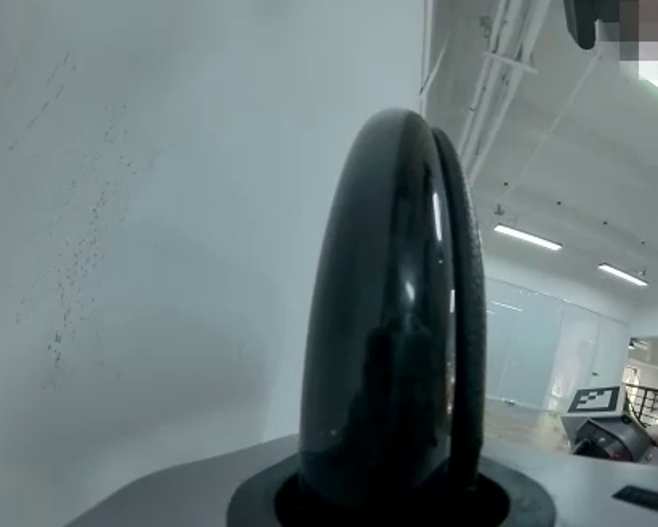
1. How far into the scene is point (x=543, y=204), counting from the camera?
The camera is 2.939 meters from point (x=543, y=204).
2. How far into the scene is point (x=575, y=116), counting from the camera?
The camera is 1.587 meters from point (x=575, y=116).
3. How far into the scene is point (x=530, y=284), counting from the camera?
The camera is 3.491 meters from point (x=530, y=284).
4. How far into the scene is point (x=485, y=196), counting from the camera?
The camera is 3.463 meters from point (x=485, y=196).
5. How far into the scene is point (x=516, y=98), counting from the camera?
The camera is 1.878 meters from point (x=516, y=98).
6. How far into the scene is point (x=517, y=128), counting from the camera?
The camera is 2.184 meters from point (x=517, y=128).
